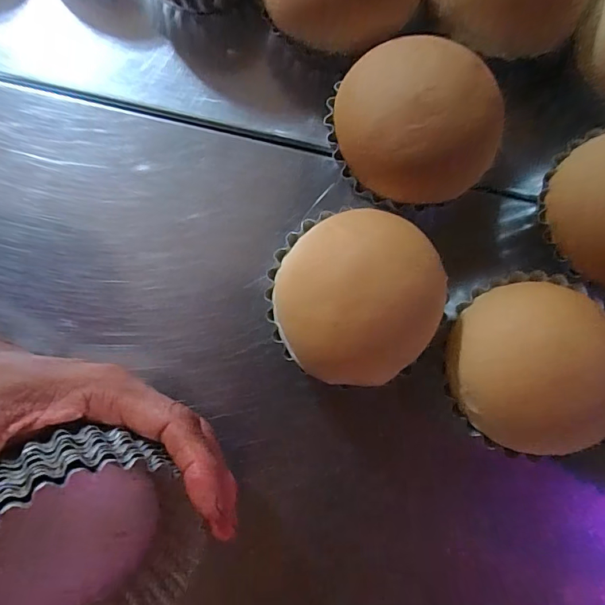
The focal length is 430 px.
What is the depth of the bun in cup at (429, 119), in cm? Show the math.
Opposite edges: (332, 119), (504, 119)
Physical size: about 9.8 cm
Size in the image = 504 - 332 = 172 px
Depth = focal length * physical size / size in the image = 430 * 9.8 / 172 = 24.5 cm
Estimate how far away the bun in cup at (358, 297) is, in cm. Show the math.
Opposite edges: (269, 296), (447, 296)
Physical size: about 9.8 cm
Size in the image = 447 - 269 = 178 px
Depth = focal length * physical size / size in the image = 430 * 9.8 / 178 = 23.7 cm
